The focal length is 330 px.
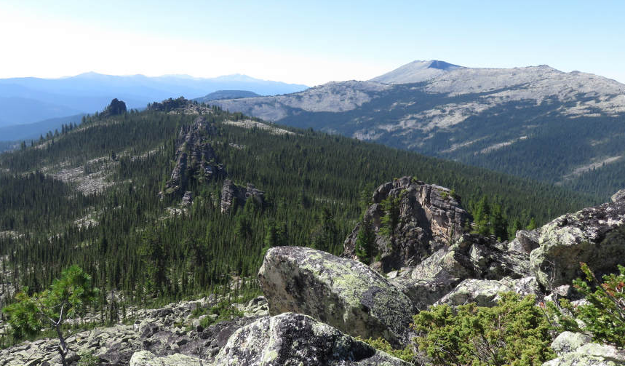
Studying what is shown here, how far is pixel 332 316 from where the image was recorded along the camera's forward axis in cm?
1624

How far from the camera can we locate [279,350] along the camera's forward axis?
7513 mm

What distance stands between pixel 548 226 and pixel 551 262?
238 cm

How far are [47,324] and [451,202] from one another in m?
60.2

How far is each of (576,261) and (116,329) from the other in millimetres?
58793

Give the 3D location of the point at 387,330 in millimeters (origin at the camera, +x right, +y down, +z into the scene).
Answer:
(3455, 6844, 14692)

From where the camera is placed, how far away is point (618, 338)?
25.6 ft

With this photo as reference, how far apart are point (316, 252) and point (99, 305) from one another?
6675cm

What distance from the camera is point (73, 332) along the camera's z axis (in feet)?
178

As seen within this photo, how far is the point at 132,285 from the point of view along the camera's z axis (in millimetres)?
75956

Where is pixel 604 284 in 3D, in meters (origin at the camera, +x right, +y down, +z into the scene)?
(9.28, 3.26, 10.11)

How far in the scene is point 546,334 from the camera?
10.6 m

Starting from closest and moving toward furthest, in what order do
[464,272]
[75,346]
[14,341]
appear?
[464,272] < [75,346] < [14,341]

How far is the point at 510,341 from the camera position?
10.8m

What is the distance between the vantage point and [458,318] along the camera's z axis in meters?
12.6

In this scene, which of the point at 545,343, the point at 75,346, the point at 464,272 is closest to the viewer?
the point at 545,343

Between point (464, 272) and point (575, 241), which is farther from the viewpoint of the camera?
point (464, 272)

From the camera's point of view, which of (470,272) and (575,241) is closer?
(575,241)

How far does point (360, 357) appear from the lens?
778 centimetres

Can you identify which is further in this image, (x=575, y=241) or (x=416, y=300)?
(x=416, y=300)

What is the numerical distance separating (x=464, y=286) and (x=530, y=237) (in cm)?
1462

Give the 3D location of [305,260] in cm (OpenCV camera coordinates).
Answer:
(-36, 447, 1830)

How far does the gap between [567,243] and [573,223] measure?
152 cm
